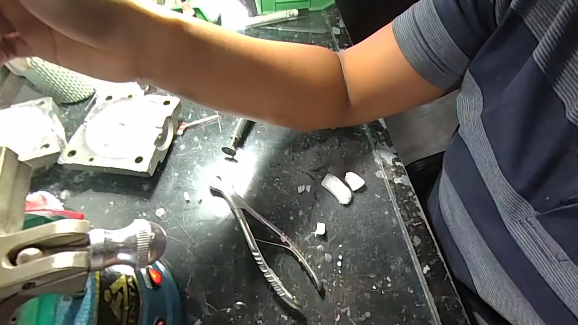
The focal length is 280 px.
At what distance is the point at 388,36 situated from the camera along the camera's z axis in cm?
30.8

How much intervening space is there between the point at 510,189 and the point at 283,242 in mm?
224

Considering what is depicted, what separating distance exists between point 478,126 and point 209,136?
337 mm

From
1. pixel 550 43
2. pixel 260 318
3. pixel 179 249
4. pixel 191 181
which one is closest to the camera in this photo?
pixel 550 43

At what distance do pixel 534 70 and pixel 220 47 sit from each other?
9.49 inches

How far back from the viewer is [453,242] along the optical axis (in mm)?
357

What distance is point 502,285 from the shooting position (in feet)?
0.954

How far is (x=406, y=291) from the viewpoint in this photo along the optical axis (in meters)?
0.311

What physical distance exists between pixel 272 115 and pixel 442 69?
0.589 ft

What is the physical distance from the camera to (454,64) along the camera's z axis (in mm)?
271

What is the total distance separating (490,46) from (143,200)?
1.345ft

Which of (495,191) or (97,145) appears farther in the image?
(97,145)

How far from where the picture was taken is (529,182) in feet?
0.714

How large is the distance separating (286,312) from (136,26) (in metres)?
0.292

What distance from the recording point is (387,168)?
0.395 meters

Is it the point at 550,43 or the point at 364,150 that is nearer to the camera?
the point at 550,43

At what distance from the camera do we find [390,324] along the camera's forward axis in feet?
0.961

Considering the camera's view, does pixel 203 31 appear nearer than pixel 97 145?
Yes

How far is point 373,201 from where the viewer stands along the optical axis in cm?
36.6

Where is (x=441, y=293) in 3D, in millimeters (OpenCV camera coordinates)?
(167, 144, 308)

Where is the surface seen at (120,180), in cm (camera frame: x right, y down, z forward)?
(-22.8, 2.4, 37.8)

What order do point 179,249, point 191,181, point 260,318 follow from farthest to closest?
1. point 191,181
2. point 179,249
3. point 260,318

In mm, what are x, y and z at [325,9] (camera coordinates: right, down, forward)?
(80, -343, 619)
